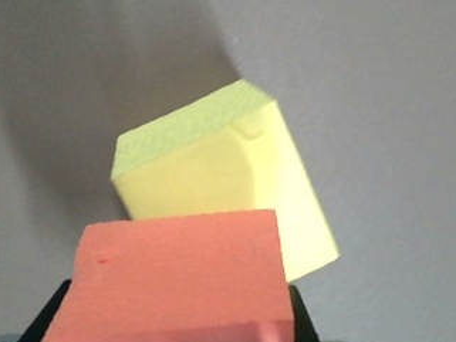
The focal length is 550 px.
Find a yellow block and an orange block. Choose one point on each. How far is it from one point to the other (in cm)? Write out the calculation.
Yellow block: at (220, 155), depth: about 18.0 cm
Orange block: at (168, 341), depth: about 12.1 cm
Difference across the image: about 3.9 cm
Depth difference = 18.0 - 12.1 = 5.9 cm
Total distance = sqrt(difference across the image^2 + depth difference^2) = sqrt(3.9^2 + 5.9^2) = 7.1 cm
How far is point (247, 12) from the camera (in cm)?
23.3
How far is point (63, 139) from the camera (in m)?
0.23
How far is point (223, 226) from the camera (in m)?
0.17
